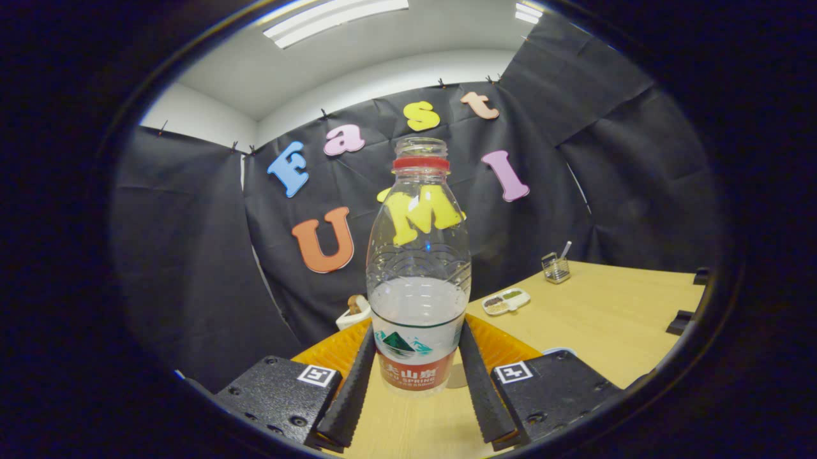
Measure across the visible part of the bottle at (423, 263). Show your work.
Actual size ≈ 5.8 cm
Endpoints: (366, 263), (470, 263)
Size in the image = 470 - 366 = 104 px
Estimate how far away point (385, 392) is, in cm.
35.8
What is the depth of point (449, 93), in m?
1.049
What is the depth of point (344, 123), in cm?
103.0
